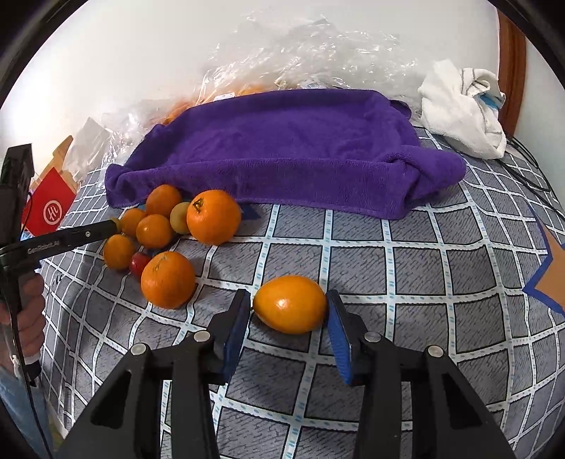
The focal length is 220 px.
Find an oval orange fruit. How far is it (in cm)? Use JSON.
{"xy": [212, 214], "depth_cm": 14.3}
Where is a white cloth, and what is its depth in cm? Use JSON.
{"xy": [446, 93], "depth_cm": 17.0}
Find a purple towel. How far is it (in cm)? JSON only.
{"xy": [328, 149], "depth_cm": 21.0}
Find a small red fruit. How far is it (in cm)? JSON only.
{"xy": [140, 260], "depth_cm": 14.8}
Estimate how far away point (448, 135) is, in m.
0.182
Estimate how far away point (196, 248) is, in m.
0.165
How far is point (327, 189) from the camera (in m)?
0.156
